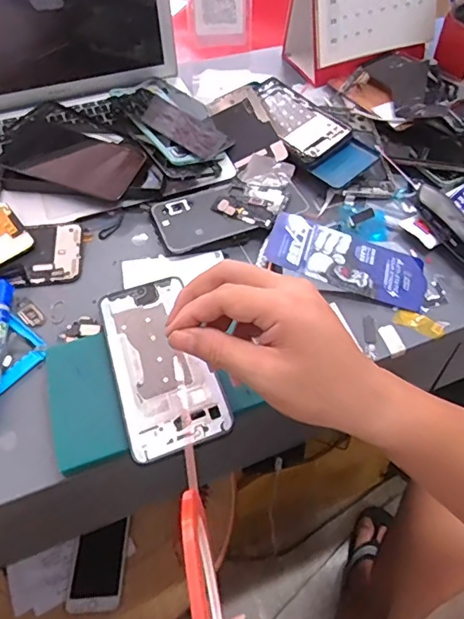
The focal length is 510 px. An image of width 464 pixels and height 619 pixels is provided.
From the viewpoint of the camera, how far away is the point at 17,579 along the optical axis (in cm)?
79.5

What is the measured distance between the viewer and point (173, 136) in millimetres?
583

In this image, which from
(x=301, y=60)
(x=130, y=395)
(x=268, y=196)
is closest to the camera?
(x=130, y=395)

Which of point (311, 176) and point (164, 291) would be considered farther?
point (311, 176)

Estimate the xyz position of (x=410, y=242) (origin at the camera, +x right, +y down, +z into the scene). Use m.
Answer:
(0.189, -0.071, 0.523)

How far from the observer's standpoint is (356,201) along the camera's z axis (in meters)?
0.559

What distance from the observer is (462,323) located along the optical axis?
0.475 meters

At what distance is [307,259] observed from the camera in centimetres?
49.6

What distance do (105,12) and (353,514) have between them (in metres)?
1.022

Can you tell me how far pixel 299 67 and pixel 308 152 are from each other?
24.0 centimetres

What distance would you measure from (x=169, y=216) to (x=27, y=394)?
21.7cm

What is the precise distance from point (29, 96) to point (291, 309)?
53.1 centimetres

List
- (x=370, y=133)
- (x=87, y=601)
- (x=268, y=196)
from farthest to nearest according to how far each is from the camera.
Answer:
(x=87, y=601) > (x=370, y=133) > (x=268, y=196)

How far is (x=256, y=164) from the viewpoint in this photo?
57.7 centimetres

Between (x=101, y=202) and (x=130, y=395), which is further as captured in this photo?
(x=101, y=202)

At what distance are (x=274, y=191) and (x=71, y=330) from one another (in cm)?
25.1

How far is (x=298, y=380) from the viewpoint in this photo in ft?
1.044

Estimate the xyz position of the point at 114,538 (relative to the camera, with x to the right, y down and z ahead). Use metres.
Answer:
(-0.176, 0.342, 0.841)

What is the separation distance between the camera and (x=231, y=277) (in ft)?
1.134

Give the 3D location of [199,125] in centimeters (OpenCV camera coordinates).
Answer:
(-4.1, -22.7, 61.0)

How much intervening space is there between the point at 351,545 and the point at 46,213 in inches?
34.07

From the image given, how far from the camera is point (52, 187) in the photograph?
0.563 metres

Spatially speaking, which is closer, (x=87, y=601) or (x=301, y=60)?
(x=301, y=60)
